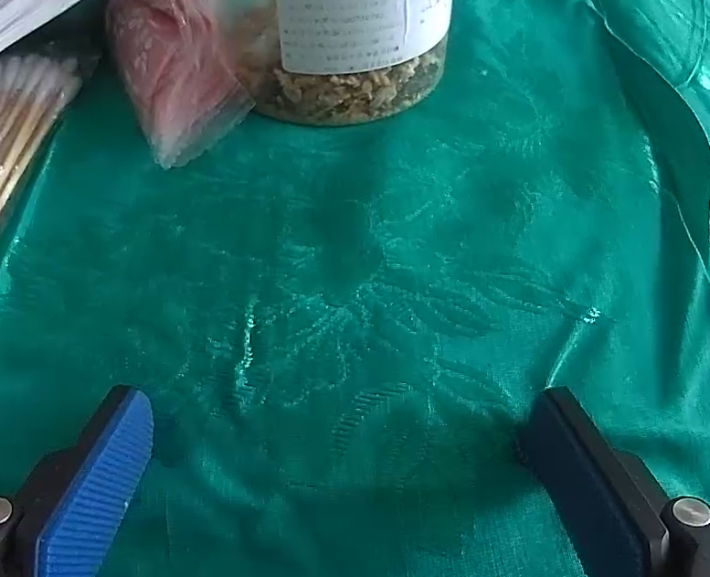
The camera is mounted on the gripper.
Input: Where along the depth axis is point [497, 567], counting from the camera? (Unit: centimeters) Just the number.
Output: 9.9
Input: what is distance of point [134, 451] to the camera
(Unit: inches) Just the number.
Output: 4.1
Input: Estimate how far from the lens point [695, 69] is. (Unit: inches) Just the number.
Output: 7.7
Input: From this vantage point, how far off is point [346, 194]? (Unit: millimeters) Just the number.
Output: 152
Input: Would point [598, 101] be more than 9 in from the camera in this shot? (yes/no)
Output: no
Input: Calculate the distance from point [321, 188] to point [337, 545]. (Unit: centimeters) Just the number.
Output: 9.3
